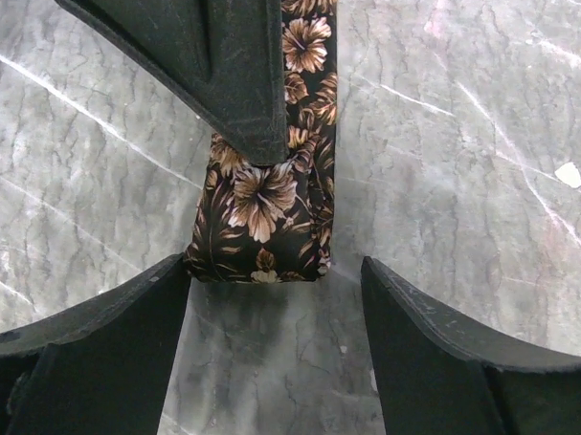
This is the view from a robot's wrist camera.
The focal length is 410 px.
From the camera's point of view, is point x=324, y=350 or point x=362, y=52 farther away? point x=362, y=52
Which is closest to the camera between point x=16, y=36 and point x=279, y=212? point x=279, y=212
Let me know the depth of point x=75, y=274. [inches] 6.3
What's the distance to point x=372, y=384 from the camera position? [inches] 5.7
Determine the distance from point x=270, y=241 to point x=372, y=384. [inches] 2.6
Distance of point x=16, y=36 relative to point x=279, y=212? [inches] 6.3
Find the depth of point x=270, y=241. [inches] 5.0
